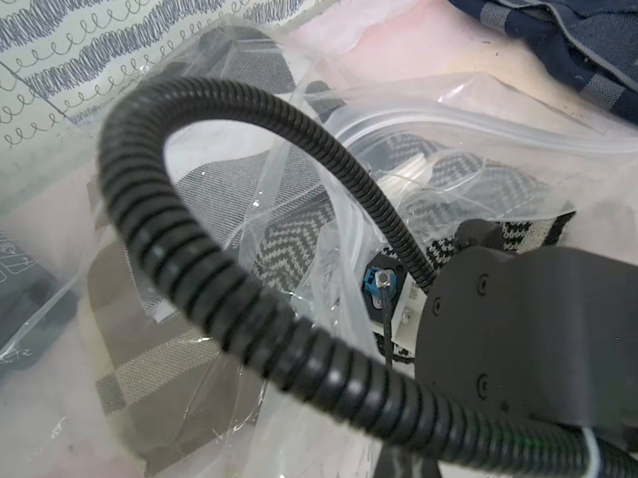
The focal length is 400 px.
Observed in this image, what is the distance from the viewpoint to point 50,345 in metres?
0.449

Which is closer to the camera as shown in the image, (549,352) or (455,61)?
(549,352)

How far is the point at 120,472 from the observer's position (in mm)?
374

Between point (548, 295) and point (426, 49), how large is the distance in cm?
43.5

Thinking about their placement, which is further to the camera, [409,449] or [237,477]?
[237,477]

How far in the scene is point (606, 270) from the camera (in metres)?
0.091

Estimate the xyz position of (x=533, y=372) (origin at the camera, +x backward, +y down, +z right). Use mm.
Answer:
(-85, 29, 49)

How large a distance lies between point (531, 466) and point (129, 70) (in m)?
0.572

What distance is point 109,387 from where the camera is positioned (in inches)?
16.09

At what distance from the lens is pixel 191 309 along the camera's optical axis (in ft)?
0.211

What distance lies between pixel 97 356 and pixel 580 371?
435 millimetres

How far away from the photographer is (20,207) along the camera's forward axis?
0.548 metres

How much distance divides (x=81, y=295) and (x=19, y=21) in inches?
9.98

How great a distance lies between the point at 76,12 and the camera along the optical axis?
469 mm

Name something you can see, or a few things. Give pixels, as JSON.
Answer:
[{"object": "crinkly transparent vacuum bag", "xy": [493, 91]}]

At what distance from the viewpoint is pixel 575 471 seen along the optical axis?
0.076 metres

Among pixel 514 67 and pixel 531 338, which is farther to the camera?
pixel 514 67

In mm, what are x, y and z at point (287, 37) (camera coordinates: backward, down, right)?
(-523, -237, -34)
